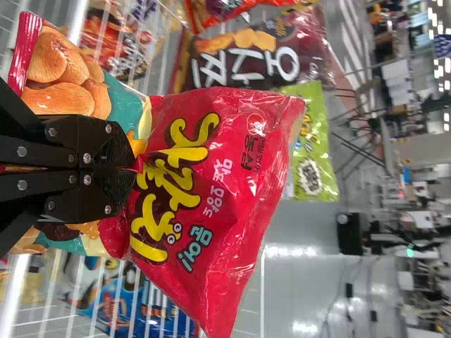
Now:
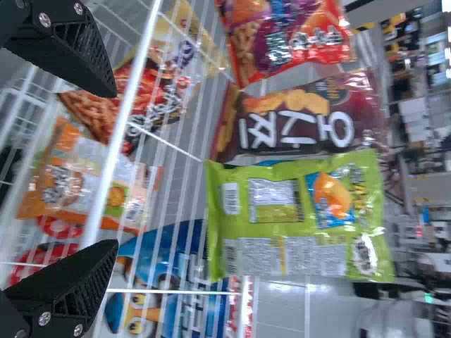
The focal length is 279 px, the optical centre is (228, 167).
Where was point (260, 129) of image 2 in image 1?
[211, 68]
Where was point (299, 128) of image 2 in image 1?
[248, 65]
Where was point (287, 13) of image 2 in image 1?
out of view
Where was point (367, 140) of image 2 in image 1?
[313, 73]
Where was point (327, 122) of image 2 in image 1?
[274, 57]
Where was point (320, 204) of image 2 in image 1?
hidden
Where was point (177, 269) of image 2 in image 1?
hidden
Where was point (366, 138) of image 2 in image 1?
[311, 71]
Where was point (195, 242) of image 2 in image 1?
hidden
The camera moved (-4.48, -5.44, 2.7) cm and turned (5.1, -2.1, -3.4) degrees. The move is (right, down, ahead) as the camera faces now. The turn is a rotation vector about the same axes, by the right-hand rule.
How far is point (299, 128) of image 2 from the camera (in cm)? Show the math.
Same point in image 1: (248, 65)
Lens distortion: small
Corrected for the turn = (248, 65) rotated by (-5.1, 2.1, 3.4) degrees = (263, 94)
Parallax in x = 263 - 299 = -36 px
Pixels from centre = 263 - 228 = 35 px
Depth = (focal length * move right - pixels from centre * move ahead) / parallax = (279 * (-4.48) - 35 * 2.7) / (-36) = (-1249.92 - 94.5) / (-36) = -1344.42 / (-36) = 37.3 cm
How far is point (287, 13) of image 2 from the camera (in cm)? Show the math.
Same point in image 1: out of view, so can't triangulate
Estimated depth ~ 44.2 cm
